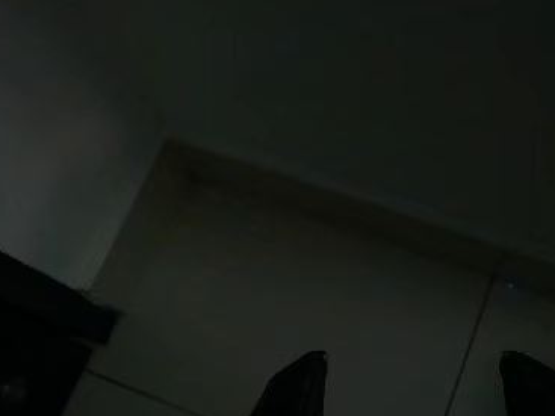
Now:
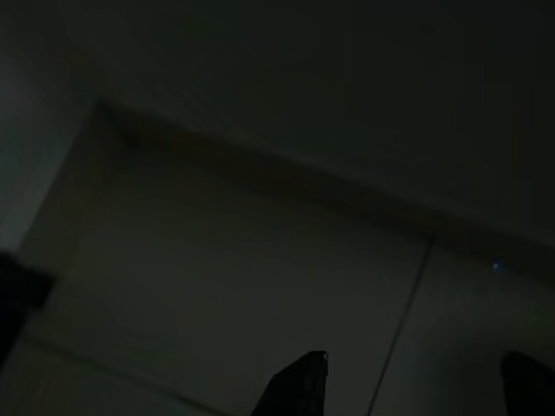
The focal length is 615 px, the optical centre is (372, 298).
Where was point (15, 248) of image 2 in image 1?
[88, 287]
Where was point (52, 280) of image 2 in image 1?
[116, 316]
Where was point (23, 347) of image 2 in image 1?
[88, 382]
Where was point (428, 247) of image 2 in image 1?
[489, 285]
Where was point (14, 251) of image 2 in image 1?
[87, 289]
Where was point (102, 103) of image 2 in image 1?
[168, 143]
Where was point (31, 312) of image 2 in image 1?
[95, 347]
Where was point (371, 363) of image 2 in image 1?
[435, 401]
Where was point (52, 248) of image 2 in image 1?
[116, 284]
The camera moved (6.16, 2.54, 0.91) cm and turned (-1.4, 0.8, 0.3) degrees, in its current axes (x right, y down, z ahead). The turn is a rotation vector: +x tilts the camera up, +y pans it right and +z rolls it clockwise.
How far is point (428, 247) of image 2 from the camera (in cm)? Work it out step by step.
Same point in image 1: (489, 285)
Lens distortion: small
Without the rotation = (489, 285) rotated by (1.4, -0.8, -0.3) degrees = (480, 269)
Disparity in x = 480 - 428 = 52 px
Pixels from centre = 480 - 372 = 108 px
Depth = (focal length * move right - pixels from centre * move ahead) / disparity = (615 * 6.16 - 108 * 0.91) / 52 = (3788.4 - 98.28) / 52 = 3690.12 / 52 = 71.0 cm
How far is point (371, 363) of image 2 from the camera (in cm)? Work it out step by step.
Same point in image 1: (435, 401)
Lens distortion: small
Without the rotation = (435, 401) rotated by (1.4, -0.8, -0.3) degrees = (427, 385)
Disparity in x = 427 - 371 = 56 px
Pixels from centre = 427 - 372 = 55 px
Depth = (focal length * move right - pixels from centre * move ahead) / disparity = (615 * 6.16 - 55 * 0.91) / 56 = (3788.4 - 50.05) / 56 = 3738.35 / 56 = 66.8 cm
